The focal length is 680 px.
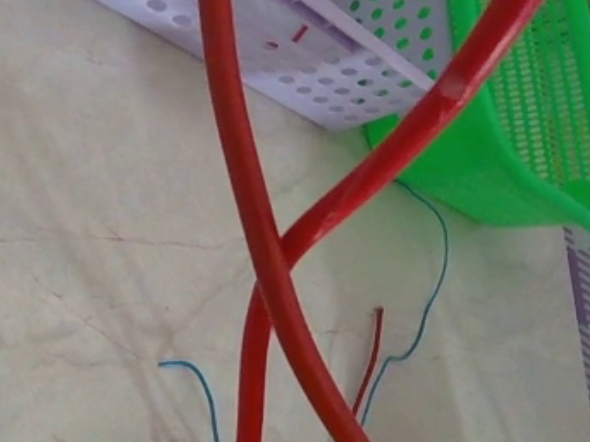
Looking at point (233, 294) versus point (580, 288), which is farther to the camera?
point (580, 288)

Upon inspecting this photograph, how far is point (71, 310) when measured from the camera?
9.90 inches

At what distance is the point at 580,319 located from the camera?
0.79 m

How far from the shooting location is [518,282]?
2.020 feet

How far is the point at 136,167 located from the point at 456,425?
294 millimetres

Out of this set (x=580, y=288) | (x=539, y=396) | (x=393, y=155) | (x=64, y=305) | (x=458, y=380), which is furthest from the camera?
(x=580, y=288)

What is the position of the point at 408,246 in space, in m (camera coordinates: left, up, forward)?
(-0.077, -0.018, 0.473)

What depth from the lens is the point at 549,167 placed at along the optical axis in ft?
1.94

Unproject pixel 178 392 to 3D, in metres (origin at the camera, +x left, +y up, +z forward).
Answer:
(0.050, -0.073, 0.283)

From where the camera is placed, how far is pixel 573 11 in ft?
2.04

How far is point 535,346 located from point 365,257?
0.861ft

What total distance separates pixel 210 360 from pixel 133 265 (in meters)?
0.06

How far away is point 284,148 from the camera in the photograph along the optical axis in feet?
1.27

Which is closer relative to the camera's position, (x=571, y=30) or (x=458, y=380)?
(x=458, y=380)

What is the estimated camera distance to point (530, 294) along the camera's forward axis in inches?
24.85

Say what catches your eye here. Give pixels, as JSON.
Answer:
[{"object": "red cable", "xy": [250, 392]}]

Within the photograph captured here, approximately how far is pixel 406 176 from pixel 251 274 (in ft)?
0.54

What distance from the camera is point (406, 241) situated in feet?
1.55
